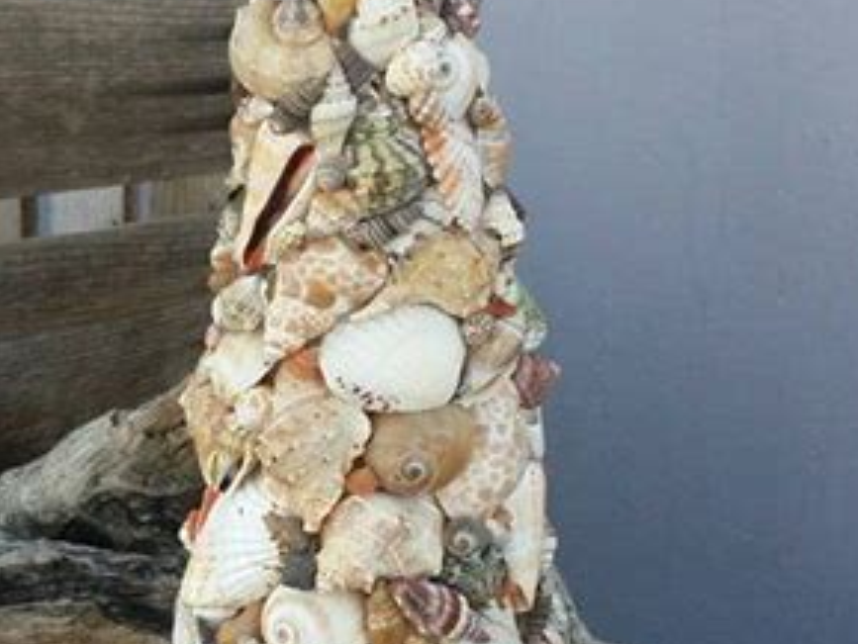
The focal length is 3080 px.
<question>I'm curious how long the white scallop shell at (x=396, y=357) is.</question>
<answer>About 3.5 cm</answer>
<question>How far is the white scallop shell at (x=396, y=357) from me, looking through this camera?</question>
<answer>About 76.0 cm</answer>
